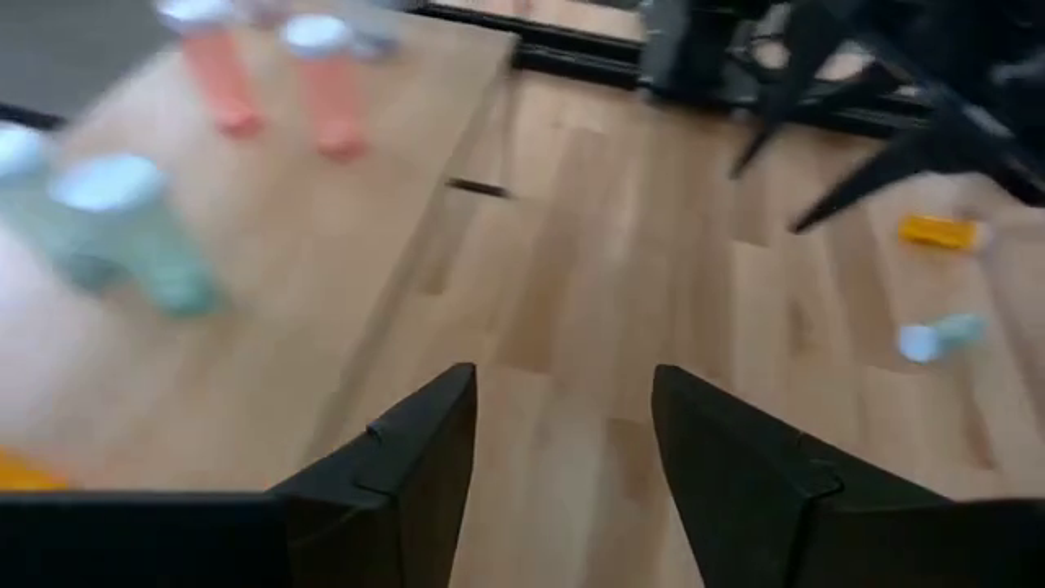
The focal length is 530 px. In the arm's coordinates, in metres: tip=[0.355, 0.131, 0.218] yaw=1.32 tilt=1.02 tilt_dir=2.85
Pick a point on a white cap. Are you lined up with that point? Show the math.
White cap: at (317, 33)
Spot straight below the gripper: below the picture
Error right in the picture ≈ -0.099 m
Error up in the picture ≈ 0.178 m
Picture right, in the arm's axes = (cos(yaw), sin(yaw)) = (cos(1.32), sin(1.32)) = (0.248, 0.969)
Picture up, in the arm's axes = (-sin(yaw), cos(yaw)) = (-0.969, 0.248)
Move = error right × picture right + error up × picture up = -0.099 × (0.248, 0.969) + 0.178 × (-0.969, 0.248) = (-0.197, -0.052) m
Target = tip + move = (0.355, 0.131) + (-0.197, -0.052) = (0.158, 0.079) m
Length of the move = √((-0.197)² + (-0.052)²) = 0.204 m
Lined up (within 0.02 m)? 0.204 ≥ 0.02, so no
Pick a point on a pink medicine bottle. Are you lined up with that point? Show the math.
Pink medicine bottle: at (198, 23)
Spot straight below the gripper: below the picture
Error right in the picture ≈ -0.153 m
Error up in the picture ≈ 0.185 m
Picture right, in the arm's axes = (cos(yaw), sin(yaw)) = (cos(1.32), sin(1.32)) = (0.248, 0.969)
Picture up, in the arm's axes = (-sin(yaw), cos(yaw)) = (-0.969, 0.248)
Move = error right × picture right + error up × picture up = -0.153 × (0.248, 0.969) + 0.185 × (-0.969, 0.248) = (-0.217, -0.102) m
Target = tip + move = (0.355, 0.131) + (-0.217, -0.102) = (0.138, 0.029) m
Length of the move = √((-0.217)² + (-0.102)²) = 0.240 m
Lined up (within 0.02 m)? 0.240 ≥ 0.02, so no
